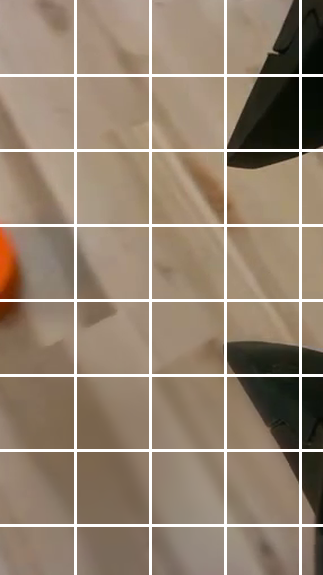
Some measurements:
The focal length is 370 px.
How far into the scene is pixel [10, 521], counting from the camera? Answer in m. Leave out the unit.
0.17
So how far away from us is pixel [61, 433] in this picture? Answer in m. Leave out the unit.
0.19
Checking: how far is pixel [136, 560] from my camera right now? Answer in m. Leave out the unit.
0.17
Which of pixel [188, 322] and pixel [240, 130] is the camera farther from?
pixel [188, 322]
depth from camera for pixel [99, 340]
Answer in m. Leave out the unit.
0.20
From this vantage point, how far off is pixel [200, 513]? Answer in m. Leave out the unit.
0.18
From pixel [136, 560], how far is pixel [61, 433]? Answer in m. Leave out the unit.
0.07
